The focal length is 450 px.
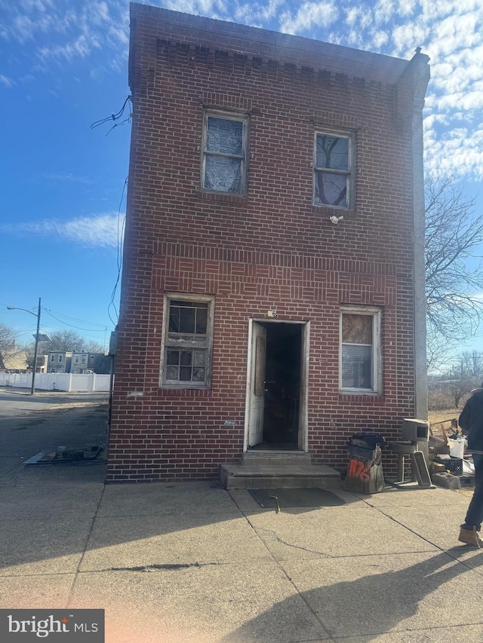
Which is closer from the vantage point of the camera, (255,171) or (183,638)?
(183,638)

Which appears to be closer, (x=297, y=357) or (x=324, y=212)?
(x=324, y=212)

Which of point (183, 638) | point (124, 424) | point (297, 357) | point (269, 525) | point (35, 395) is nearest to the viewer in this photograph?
point (183, 638)

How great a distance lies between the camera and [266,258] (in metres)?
7.29

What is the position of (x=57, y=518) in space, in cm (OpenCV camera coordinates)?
(-203, 219, 493)

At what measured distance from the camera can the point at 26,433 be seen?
14.1m

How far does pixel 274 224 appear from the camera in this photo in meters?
7.40

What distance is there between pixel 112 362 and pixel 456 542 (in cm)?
828

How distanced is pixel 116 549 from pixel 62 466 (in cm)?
438

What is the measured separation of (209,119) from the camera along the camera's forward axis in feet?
24.9

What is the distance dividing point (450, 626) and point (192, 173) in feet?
21.4

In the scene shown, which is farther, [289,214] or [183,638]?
[289,214]

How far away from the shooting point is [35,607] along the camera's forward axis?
10.0ft

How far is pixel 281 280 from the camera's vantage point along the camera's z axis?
730cm

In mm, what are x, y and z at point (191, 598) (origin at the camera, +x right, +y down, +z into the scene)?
(-373, 2062, 3307)

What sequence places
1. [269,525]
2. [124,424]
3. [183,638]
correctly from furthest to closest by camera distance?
[124,424] > [269,525] > [183,638]

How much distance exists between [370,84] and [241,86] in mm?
2422

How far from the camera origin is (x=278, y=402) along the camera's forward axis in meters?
9.39

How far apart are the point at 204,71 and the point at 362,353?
5.47 metres

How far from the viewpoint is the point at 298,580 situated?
12.0ft

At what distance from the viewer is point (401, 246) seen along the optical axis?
786cm

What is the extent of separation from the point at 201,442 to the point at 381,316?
3.69 metres

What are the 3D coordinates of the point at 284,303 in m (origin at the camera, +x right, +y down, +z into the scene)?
(0.70, -0.30, 7.28)
